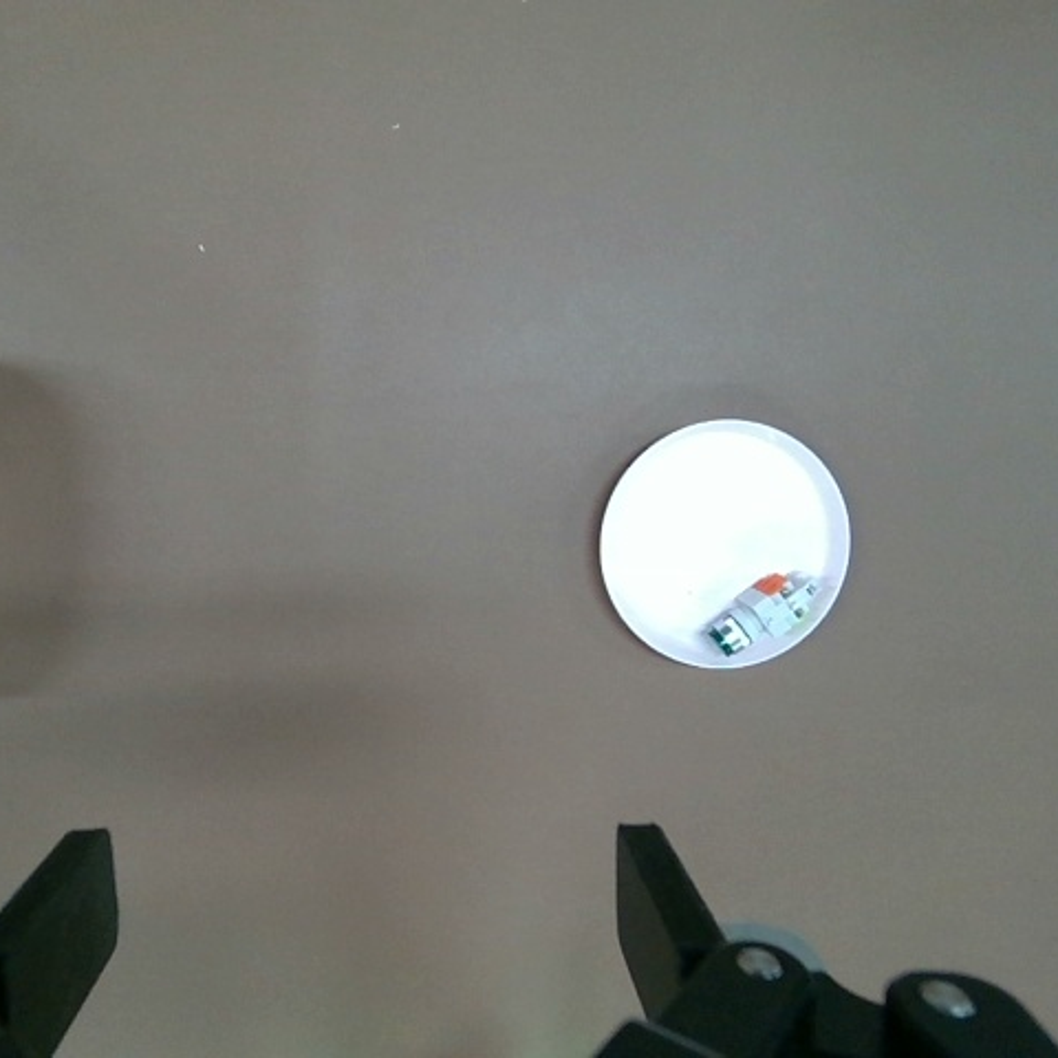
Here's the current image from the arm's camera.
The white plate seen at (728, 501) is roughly 19cm across.
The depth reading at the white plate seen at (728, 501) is 64cm.
